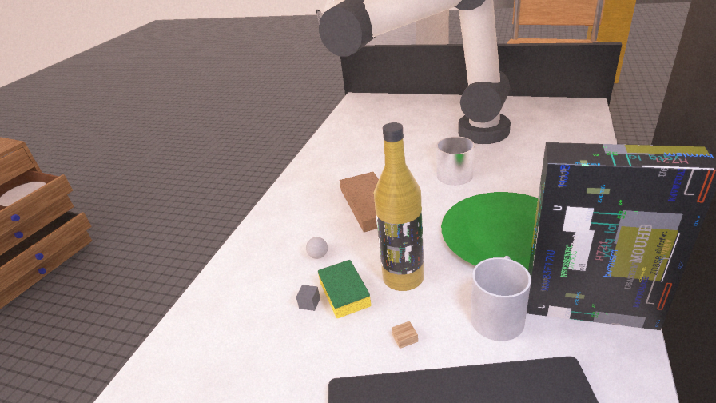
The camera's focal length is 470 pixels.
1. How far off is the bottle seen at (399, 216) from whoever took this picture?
73.3 centimetres
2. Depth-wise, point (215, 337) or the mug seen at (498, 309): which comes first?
The mug seen at (498, 309)
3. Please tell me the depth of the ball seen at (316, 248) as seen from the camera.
89.5 centimetres
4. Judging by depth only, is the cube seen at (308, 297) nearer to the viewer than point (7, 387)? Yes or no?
Yes
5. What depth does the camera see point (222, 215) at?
225.3 centimetres
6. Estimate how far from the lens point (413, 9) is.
101.9 centimetres
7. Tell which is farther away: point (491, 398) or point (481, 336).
Point (481, 336)
